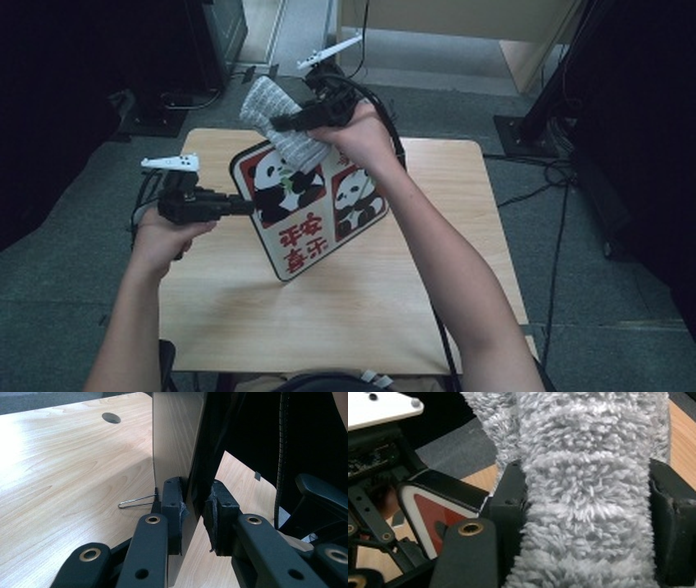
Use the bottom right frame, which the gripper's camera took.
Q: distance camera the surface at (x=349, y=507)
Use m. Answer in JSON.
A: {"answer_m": 0.210}
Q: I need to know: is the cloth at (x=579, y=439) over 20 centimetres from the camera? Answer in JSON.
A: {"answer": false}
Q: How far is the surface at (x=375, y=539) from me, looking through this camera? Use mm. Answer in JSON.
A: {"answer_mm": 202}
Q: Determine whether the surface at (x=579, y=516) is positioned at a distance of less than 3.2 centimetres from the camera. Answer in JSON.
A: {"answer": false}
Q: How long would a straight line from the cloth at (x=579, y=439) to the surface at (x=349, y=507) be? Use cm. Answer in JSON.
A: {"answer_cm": 18.8}
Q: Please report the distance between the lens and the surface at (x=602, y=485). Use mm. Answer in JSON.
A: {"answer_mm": 74}
